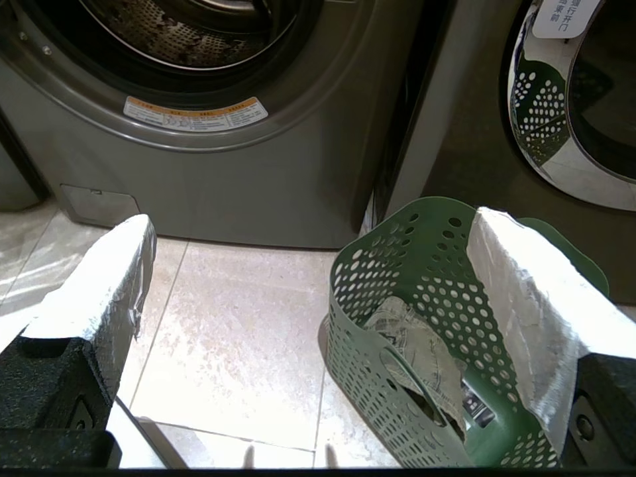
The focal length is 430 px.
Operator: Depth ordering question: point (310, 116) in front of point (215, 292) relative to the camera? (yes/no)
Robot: yes
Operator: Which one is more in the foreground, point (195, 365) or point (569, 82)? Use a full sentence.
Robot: Between point (195, 365) and point (569, 82), the one closer to the camera is point (569, 82).
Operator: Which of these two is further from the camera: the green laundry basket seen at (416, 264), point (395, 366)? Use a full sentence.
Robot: Comparing how far the green laundry basket seen at (416, 264) and point (395, 366) are from the camera, the farther is the green laundry basket seen at (416, 264).
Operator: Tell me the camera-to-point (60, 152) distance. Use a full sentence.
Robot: In camera coordinates, point (60, 152) has a depth of 76.5 centimetres.
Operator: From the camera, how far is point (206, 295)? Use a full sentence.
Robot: In this image, the depth of point (206, 295) is roughly 89.5 centimetres.
